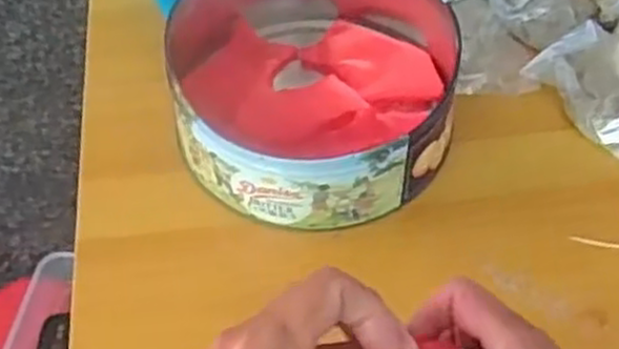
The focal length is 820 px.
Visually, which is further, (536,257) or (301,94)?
(301,94)

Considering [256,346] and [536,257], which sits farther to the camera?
[536,257]

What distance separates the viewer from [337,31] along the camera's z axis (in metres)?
0.604

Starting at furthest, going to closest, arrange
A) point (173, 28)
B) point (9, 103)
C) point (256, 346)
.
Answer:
point (9, 103)
point (173, 28)
point (256, 346)

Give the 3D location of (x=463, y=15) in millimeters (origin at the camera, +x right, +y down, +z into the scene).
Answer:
(117, -121, 618)

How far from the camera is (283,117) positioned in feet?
1.737

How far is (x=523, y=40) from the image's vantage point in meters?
0.614

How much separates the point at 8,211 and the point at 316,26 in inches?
28.14

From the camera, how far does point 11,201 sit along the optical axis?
3.838 feet

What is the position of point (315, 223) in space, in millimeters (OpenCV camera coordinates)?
(4, 30, 506)

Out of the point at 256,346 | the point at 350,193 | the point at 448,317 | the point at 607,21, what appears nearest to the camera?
the point at 256,346

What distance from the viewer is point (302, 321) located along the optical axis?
30.5 centimetres

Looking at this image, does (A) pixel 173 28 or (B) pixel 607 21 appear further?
(B) pixel 607 21

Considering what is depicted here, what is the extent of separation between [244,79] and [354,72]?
8.1cm

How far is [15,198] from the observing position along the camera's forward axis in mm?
1174

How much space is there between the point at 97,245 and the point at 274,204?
117 millimetres

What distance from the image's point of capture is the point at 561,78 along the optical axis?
581 mm

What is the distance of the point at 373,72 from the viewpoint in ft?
1.909

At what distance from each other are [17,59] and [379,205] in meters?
0.984

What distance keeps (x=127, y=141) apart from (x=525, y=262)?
0.281m

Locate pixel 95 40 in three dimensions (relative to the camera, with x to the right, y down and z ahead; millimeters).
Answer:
(-164, -103, 628)

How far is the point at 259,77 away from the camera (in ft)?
1.863

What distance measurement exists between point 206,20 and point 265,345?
31.8 centimetres
